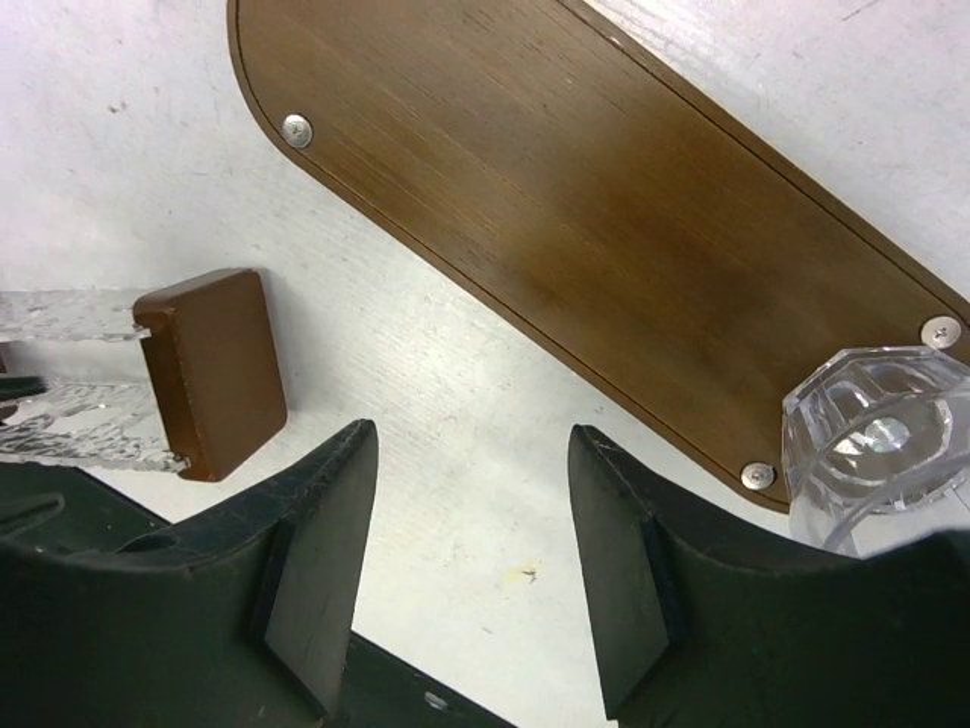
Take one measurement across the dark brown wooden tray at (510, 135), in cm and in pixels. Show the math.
Physical span: about 9.8 cm
Opposite edges: (491, 305), (667, 69)
Apparent span = sqrt((667 - 491)^2 + (305 - 69)^2) = 294 px
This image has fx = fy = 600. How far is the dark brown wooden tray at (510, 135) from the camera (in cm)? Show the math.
Distance from the camera = focal length * physical span / apparent span = 600 * 9.8 / 294 = 20.0 cm
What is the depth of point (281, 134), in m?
0.220
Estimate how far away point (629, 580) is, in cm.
9.0
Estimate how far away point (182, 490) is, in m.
0.342
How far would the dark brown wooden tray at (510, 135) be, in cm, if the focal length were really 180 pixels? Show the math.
Distance from the camera = focal length * physical span / apparent span = 180 * 9.8 / 294 = 6.0 cm
